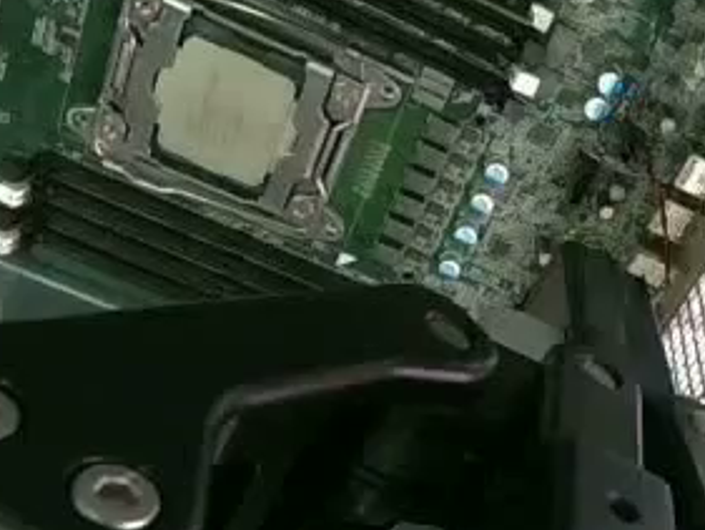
Please determine how far apart pixel 377,217 and pixel 239,249 are. Give it in m.
0.054
Tell me which of pixel 292,315 and pixel 377,217 sits nearer to the lens.
pixel 292,315
Tell which is farther away: pixel 395,317 or pixel 21,66.
pixel 21,66
What's the z-distance of pixel 362,337 from the camera (m)?
0.105
